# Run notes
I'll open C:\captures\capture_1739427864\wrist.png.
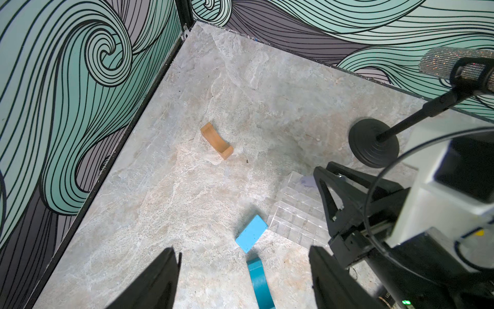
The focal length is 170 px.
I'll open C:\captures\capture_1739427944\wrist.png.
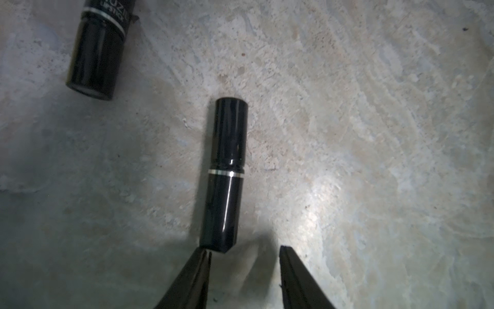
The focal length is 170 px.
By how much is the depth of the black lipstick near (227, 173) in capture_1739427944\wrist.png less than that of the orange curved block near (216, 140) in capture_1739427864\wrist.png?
10.5 inches
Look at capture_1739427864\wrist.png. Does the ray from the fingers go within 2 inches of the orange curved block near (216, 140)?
nope
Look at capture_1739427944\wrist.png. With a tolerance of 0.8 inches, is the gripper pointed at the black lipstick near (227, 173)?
nope
